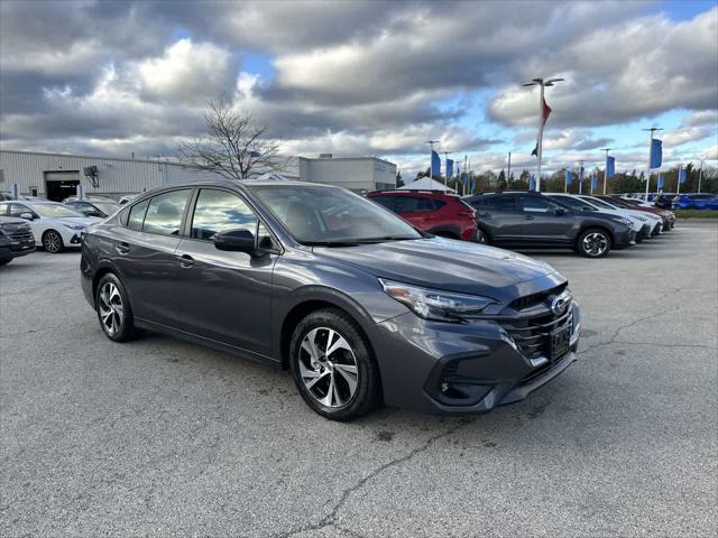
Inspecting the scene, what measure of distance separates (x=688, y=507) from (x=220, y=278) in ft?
10.3

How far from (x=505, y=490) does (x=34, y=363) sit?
413 cm

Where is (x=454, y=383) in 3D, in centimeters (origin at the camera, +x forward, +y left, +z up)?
(288, -54, -65)

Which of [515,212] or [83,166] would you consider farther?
[83,166]

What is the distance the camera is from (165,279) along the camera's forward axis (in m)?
4.33

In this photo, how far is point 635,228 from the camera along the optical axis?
14492 millimetres

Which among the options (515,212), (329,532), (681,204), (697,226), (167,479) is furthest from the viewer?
(681,204)

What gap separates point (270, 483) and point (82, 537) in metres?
0.87

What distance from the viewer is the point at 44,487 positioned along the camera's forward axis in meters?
2.63

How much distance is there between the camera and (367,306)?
3.04 meters

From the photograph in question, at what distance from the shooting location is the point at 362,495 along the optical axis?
2566 millimetres

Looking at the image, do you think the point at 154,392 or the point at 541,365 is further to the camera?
the point at 154,392

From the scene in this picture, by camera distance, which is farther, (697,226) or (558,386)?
(697,226)

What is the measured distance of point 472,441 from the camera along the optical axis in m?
3.12

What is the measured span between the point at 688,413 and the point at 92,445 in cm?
388

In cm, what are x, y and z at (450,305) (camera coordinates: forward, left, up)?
(291, -52, -21)

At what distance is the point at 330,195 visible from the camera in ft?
14.6

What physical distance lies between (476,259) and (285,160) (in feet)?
163

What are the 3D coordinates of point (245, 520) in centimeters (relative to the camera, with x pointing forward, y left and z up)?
(237, 53, -117)

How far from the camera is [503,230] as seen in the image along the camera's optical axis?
513 inches

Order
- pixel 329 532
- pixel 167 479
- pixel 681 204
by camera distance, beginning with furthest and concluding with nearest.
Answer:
pixel 681 204 > pixel 167 479 > pixel 329 532

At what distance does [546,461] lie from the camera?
288 centimetres

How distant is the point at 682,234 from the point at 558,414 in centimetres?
2120
